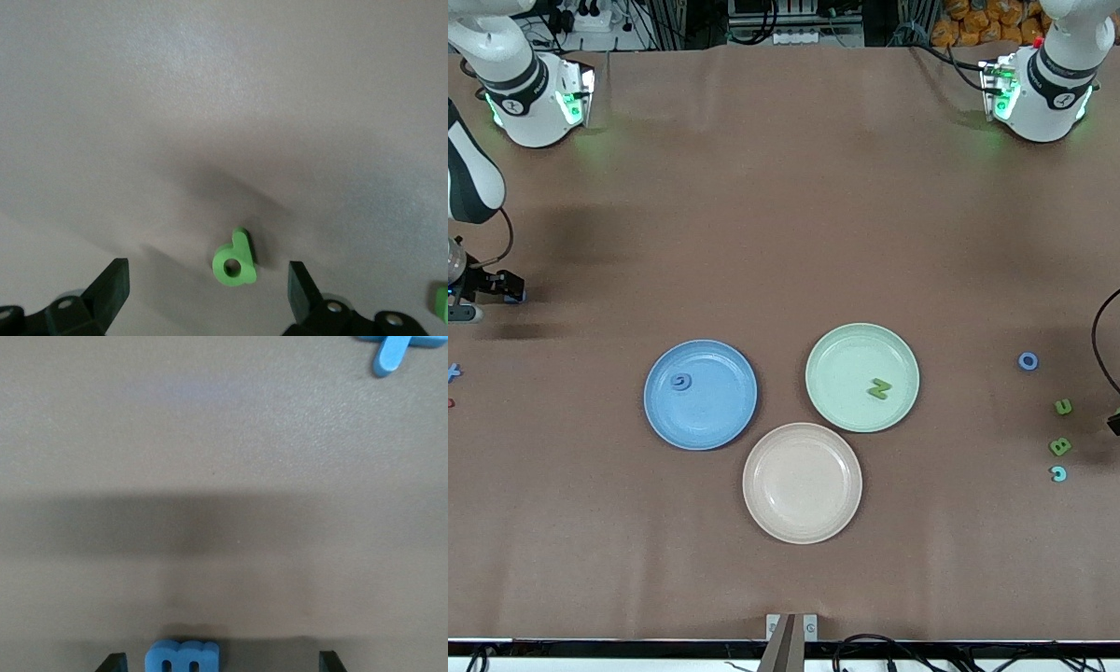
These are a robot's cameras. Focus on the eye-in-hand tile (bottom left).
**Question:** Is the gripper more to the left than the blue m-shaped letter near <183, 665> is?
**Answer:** no

